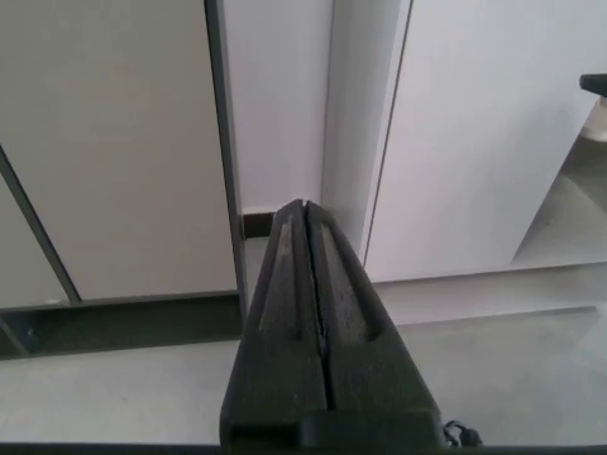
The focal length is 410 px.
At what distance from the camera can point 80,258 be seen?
0.522 metres

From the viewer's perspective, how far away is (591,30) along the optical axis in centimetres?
43.9

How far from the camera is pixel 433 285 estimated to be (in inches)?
30.85

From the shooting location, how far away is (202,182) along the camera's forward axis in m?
0.479

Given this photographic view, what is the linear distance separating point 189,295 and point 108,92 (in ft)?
1.033

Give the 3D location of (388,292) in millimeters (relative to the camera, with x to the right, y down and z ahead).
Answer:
(153, 119, 766)

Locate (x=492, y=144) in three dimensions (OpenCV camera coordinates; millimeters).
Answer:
(224, -99, 511)

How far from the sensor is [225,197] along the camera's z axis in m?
0.500

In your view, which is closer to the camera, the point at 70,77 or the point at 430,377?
the point at 70,77

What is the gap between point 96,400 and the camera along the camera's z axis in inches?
24.20

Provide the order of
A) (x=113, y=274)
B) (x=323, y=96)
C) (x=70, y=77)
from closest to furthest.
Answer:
(x=70, y=77)
(x=113, y=274)
(x=323, y=96)

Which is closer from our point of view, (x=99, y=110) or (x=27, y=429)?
(x=99, y=110)

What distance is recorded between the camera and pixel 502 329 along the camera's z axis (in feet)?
2.489

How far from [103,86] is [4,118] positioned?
0.108 meters

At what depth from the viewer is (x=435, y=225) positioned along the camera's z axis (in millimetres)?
586

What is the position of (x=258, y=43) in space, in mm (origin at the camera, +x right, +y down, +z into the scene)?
(-72, -291, 651)

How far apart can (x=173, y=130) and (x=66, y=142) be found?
114 millimetres

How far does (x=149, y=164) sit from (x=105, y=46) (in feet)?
0.424

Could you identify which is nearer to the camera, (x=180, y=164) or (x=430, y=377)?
(x=180, y=164)

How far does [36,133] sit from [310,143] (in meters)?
0.480

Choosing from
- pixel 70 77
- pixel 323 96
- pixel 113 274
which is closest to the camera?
pixel 70 77

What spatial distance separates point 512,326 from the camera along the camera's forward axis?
763 millimetres

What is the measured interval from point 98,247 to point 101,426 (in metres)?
0.282
